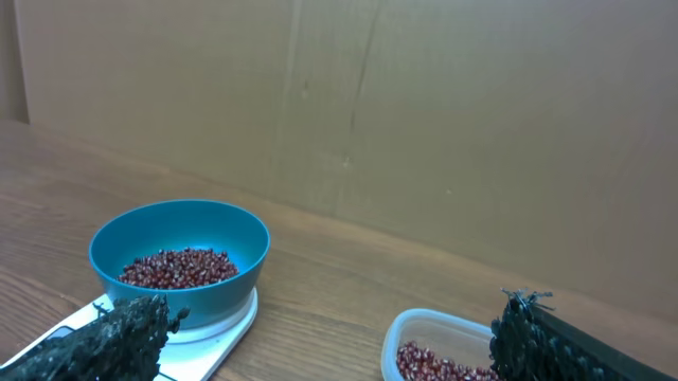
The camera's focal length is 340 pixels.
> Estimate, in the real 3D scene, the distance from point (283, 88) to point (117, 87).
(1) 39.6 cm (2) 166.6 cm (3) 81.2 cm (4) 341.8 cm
1
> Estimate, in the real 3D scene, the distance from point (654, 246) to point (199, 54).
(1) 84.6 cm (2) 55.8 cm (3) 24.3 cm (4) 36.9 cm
1
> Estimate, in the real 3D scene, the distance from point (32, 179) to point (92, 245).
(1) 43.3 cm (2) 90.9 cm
1
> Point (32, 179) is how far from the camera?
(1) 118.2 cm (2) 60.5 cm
2
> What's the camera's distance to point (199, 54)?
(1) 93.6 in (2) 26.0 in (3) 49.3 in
2
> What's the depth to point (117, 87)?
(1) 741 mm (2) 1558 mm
1
